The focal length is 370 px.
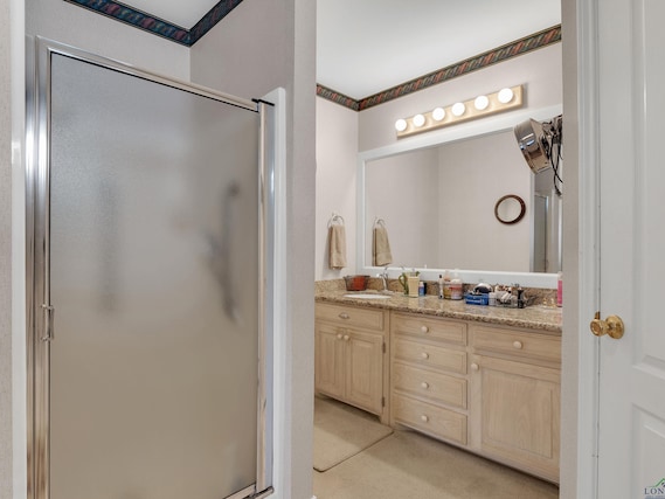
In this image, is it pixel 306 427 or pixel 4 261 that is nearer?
pixel 4 261

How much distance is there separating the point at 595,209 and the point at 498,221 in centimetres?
156

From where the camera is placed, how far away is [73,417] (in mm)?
1127

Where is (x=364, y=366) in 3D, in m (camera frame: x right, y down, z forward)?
(0.21, 0.80, 2.56)

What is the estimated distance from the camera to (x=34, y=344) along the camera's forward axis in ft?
3.47

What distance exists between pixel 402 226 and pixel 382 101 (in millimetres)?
1105

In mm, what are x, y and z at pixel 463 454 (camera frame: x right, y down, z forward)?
(754, 1179, 2179)

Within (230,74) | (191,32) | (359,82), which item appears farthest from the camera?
(359,82)

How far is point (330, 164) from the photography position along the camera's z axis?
3.23 metres

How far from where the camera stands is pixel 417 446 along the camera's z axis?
7.39 ft

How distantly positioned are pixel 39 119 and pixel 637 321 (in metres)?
1.76

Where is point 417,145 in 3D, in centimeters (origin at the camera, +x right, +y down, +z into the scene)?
(68, -84, 303)

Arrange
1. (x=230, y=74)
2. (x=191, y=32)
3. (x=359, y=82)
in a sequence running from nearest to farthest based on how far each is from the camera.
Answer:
(x=230, y=74) → (x=191, y=32) → (x=359, y=82)

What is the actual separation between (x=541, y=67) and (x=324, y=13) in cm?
141

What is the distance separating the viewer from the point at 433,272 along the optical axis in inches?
116

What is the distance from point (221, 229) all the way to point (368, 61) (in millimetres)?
1931

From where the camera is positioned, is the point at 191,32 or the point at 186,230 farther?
the point at 191,32

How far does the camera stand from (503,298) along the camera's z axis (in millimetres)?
2356

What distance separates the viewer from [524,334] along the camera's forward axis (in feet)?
6.12

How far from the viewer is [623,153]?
42.1 inches

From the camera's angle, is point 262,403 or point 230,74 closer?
point 262,403

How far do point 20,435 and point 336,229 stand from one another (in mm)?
2487

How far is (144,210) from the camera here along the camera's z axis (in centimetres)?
127
